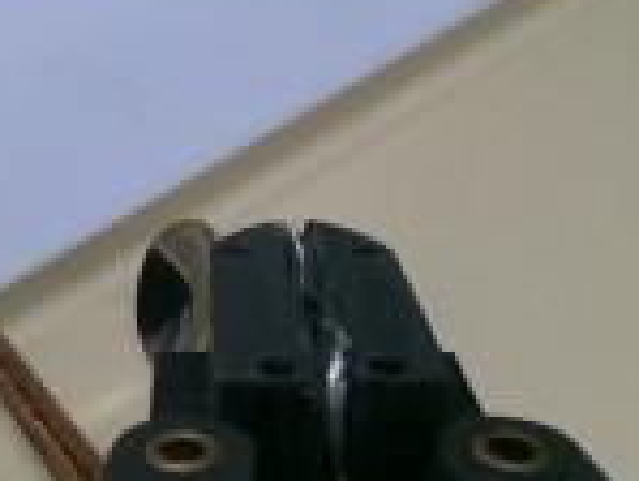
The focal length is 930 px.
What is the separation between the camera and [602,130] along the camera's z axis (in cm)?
27.7

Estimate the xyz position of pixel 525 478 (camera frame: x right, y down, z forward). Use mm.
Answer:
(15, 18, 71)

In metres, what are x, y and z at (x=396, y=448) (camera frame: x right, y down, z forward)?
(0.006, 0.018, 0.082)

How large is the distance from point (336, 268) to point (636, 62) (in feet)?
0.74

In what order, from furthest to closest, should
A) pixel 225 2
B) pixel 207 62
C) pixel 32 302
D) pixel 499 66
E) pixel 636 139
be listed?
pixel 225 2, pixel 207 62, pixel 499 66, pixel 636 139, pixel 32 302

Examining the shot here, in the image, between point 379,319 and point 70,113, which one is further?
point 70,113

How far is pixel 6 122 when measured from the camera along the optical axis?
1.037 feet

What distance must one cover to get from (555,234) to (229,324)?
0.561 feet

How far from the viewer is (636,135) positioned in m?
0.27

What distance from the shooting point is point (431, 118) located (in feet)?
0.95

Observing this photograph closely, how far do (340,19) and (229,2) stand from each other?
0.157ft

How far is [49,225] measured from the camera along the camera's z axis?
0.895ft

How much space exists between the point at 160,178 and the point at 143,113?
3.8 cm

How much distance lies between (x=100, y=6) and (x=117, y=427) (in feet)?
0.71

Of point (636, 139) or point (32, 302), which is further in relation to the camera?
point (636, 139)

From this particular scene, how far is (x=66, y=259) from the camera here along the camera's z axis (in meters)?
0.24

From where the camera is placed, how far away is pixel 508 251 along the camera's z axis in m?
0.24

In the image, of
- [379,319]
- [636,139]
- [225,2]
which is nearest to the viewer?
[379,319]

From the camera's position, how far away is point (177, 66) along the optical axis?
1.083ft

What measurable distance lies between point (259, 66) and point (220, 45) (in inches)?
0.92

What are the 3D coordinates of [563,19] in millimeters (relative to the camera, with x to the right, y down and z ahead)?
(79, -73, 322)

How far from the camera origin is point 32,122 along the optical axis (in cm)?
31.4
